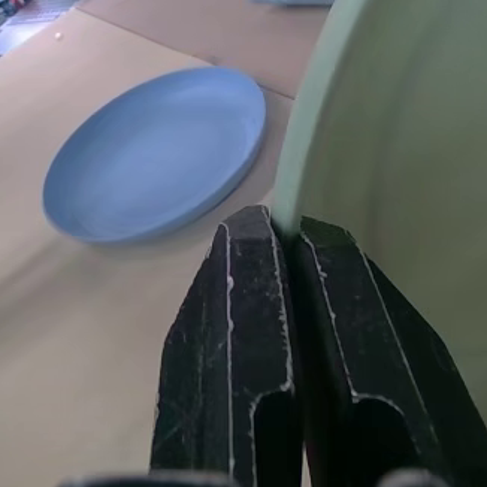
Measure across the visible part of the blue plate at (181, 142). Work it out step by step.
Actual span ≈ 18.3 cm
Endpoints: (49, 222), (262, 94)
Span in pixels = √((262 − 49)² + (222 − 94)²) = 249 px
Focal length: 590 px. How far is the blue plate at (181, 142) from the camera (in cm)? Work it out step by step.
Distance from the camera = focal length × actual span / span in pixels = 590 × 18.3 / 249 = 43.4 cm
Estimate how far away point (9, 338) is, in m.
0.391
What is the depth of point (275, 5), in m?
0.588
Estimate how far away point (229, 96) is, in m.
0.480
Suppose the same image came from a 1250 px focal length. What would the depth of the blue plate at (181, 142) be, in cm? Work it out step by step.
Distance from the camera = focal length × actual span / span in pixels = 1250 × 18.3 / 249 = 91.9 cm
